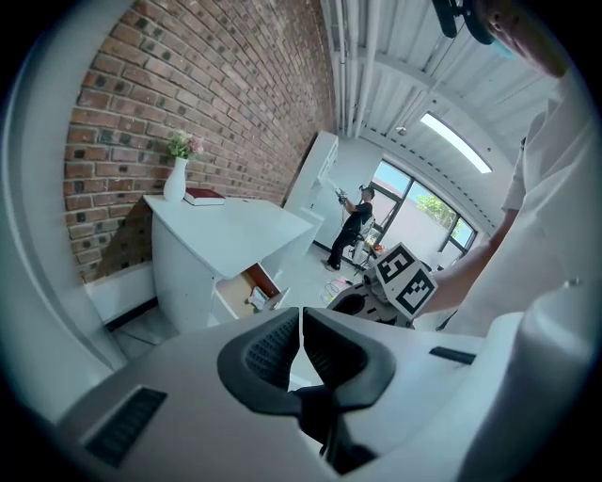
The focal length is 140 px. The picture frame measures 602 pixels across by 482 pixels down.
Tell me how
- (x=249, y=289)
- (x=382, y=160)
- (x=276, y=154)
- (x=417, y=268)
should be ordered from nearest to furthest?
(x=417, y=268), (x=249, y=289), (x=276, y=154), (x=382, y=160)

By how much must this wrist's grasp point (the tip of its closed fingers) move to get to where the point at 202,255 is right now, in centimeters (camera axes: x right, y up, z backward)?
(-33.5, -0.1, -30.3)

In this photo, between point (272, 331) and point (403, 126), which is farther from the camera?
point (403, 126)

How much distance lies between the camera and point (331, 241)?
3.783 m

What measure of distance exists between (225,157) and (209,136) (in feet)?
0.735

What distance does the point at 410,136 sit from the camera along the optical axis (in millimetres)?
2249

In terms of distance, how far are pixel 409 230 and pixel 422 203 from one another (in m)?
0.867

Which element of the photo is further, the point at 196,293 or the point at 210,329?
the point at 196,293

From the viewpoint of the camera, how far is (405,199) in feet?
11.007

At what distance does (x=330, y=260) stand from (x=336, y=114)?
124.08 inches

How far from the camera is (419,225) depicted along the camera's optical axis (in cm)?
342.2

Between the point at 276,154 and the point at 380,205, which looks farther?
the point at 380,205

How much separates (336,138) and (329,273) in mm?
2465

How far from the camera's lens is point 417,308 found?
14.8cm

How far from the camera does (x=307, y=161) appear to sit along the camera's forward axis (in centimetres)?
220.1

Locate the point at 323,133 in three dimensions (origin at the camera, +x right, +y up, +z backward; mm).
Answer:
(356, 1756, -2020)

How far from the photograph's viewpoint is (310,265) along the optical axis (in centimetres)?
279.8

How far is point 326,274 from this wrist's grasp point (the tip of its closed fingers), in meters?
2.710

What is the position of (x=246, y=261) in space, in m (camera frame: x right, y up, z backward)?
(-0.205, -0.083, -0.509)

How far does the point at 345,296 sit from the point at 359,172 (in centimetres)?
380.7

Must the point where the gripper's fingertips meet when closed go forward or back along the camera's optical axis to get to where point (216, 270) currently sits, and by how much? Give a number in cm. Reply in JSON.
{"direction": "forward", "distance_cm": 28.4}

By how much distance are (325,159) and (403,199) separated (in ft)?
8.912

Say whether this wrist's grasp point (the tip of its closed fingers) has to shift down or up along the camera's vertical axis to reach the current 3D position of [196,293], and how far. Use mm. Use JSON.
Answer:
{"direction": "down", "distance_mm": 178}

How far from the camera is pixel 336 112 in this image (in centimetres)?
227.5

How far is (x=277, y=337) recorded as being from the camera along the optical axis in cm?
7.7

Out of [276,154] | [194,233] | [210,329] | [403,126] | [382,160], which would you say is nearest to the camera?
[210,329]

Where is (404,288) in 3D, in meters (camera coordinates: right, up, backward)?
(0.134, -0.064, -0.155)
